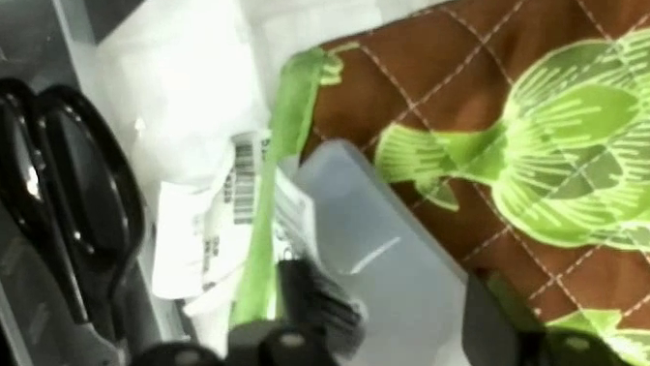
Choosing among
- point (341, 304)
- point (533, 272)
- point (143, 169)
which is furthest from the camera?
point (143, 169)

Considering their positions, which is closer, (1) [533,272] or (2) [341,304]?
(2) [341,304]

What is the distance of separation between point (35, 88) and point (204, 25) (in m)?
0.051

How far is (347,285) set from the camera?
0.525 ft

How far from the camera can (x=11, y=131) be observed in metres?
0.187

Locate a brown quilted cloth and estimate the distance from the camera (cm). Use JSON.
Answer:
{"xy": [597, 149], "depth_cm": 17.8}

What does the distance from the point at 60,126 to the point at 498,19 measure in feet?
0.366

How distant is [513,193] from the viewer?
0.178m

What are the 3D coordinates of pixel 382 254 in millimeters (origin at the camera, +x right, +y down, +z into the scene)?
(13, 16, 159)

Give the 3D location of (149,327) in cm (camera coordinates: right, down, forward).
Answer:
(-5.4, 4.4, 21.0)

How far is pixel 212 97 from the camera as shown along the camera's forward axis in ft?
0.688

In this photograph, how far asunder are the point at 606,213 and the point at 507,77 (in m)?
0.045

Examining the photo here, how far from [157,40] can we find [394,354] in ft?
0.368

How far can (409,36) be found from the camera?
161mm

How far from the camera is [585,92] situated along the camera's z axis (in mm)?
172

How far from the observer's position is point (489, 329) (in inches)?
6.25

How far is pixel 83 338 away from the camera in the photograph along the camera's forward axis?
0.217 meters

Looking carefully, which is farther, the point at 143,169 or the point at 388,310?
the point at 143,169
